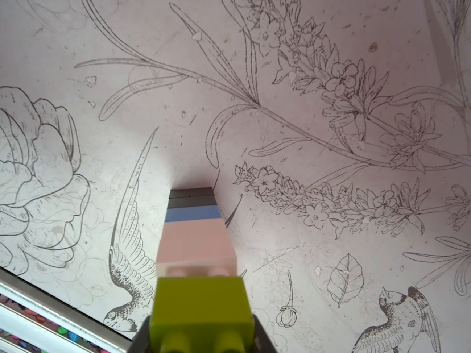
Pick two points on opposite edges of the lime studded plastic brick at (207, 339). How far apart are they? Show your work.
Real size ≈ 3.0 cm
Opposite edges: (150, 341), (252, 339)
Size in the image = √((252 − 150)² + (341 − 339)²) = 102 px
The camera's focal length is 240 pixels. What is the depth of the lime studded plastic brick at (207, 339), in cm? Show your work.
Depth = focal length × real size ÷ size in the image = 240 × 3.0 ÷ 102 = 7.1 cm
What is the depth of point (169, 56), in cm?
16.1
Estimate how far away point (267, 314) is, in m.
0.219
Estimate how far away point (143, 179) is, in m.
0.181
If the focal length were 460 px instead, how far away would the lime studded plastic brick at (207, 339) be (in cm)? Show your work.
Depth = focal length × real size ÷ size in the image = 460 × 3.0 ÷ 102 = 13.5 cm
